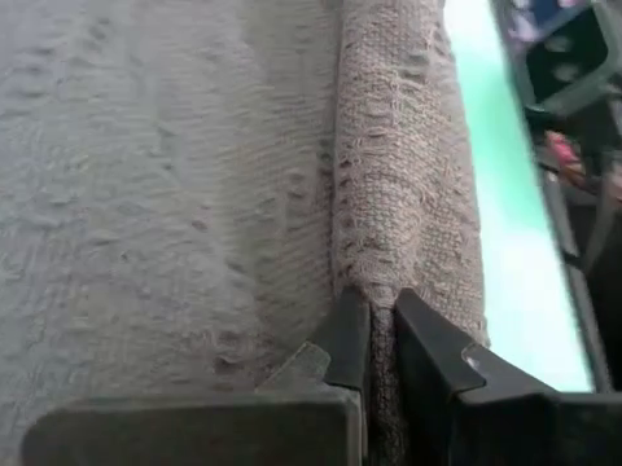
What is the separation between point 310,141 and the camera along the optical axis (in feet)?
0.443

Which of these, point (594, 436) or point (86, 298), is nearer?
point (594, 436)

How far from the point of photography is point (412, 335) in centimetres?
7.7

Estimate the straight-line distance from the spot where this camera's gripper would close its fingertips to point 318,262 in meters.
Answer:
0.023

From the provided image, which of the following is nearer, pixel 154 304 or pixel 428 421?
pixel 428 421

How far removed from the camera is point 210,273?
0.115m

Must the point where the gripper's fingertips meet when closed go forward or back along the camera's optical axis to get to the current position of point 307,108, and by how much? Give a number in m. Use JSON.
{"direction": "forward", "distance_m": 0.032}

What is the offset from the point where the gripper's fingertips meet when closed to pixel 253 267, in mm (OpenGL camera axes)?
(-34, 11, -10)

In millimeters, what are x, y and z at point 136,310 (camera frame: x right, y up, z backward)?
(-43, -19, -108)

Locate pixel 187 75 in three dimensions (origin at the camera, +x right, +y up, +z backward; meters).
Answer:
(-0.039, 0.050, -0.138)

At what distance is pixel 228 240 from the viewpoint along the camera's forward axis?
0.120m

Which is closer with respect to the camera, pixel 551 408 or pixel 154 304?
pixel 551 408

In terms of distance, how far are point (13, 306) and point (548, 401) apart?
0.114 meters

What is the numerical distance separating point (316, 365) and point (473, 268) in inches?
2.44

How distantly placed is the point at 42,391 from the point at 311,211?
0.079 meters

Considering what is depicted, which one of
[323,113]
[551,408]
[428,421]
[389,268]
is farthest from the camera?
[323,113]

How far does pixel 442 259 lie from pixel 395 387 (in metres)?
0.039

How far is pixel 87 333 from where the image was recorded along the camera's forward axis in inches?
4.12

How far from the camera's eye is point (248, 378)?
0.355 ft

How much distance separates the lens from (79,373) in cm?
10.2

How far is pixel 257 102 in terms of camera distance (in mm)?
140

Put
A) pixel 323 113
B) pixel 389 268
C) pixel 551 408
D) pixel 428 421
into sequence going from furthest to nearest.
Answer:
pixel 323 113
pixel 389 268
pixel 428 421
pixel 551 408

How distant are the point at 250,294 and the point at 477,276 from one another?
0.061 meters

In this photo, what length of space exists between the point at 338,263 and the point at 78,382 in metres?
0.067

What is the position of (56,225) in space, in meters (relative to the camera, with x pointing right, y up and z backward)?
(-0.065, 0.002, -0.112)

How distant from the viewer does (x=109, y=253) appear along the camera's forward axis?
112mm
